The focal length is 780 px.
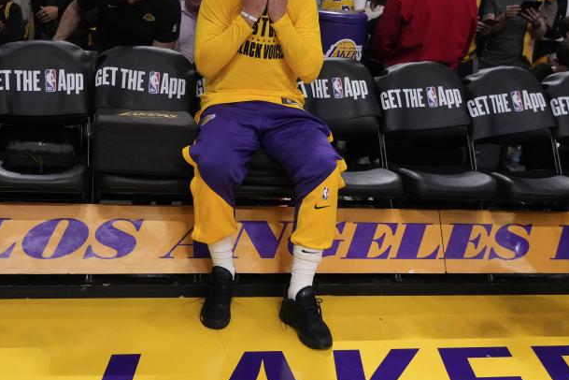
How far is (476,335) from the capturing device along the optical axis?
4004 mm

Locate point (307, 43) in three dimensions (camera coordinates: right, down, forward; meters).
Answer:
(0.12, -0.77, 4.08)

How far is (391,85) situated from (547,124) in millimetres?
1018

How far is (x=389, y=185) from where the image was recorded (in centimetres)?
423

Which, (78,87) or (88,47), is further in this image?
(88,47)

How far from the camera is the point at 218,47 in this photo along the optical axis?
156 inches

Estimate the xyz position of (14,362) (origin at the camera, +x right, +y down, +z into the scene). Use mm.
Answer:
(-1146, 729, 3365)

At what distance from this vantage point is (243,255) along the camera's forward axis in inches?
164

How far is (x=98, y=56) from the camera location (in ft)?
14.9

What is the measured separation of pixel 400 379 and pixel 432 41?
2610 mm

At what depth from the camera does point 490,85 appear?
4.85m

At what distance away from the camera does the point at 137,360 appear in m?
3.47

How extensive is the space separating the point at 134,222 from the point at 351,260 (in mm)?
1190

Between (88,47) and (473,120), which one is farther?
(88,47)

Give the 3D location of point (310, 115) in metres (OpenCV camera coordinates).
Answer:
(0.14, -0.39, 4.12)

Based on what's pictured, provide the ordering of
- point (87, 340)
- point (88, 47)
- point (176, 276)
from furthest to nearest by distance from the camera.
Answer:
1. point (88, 47)
2. point (176, 276)
3. point (87, 340)

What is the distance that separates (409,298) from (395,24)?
2011 mm

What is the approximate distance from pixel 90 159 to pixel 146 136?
423 millimetres

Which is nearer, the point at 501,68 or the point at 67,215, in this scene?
the point at 67,215

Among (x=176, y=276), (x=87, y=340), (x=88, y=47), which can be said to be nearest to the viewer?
(x=87, y=340)

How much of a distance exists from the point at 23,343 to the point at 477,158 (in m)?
3.23

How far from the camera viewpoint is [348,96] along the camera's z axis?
15.1 feet

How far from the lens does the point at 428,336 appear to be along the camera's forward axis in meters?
3.94
